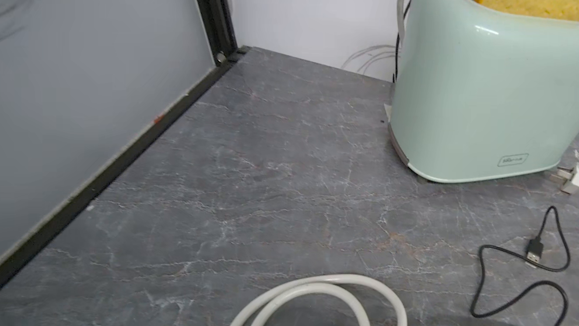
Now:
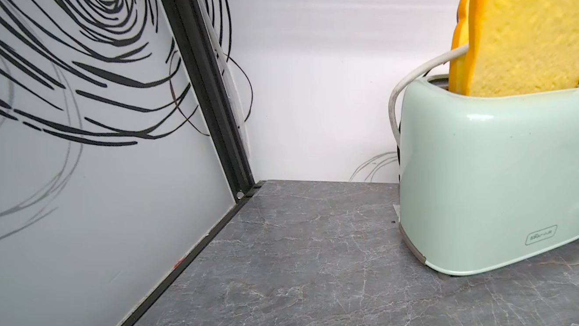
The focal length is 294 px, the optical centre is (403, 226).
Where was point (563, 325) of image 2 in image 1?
[510, 236]
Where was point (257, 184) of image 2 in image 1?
[241, 49]
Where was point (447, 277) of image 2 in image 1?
[424, 181]
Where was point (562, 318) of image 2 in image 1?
[510, 231]
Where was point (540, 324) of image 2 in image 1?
[492, 232]
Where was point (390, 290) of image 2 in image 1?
[372, 183]
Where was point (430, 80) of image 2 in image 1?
out of view
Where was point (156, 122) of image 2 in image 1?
out of view
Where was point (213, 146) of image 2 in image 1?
out of view
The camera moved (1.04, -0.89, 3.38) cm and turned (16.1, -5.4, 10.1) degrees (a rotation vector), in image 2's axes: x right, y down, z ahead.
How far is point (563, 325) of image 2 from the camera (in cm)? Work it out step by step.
In image 1: (510, 236)
Lens distortion: small, but non-square pixels can throw off triangulation
Depth ≈ 25.8 cm
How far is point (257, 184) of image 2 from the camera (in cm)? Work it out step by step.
In image 1: (241, 49)
Lens distortion: small, but non-square pixels can throw off triangulation
Depth ≈ 50.3 cm
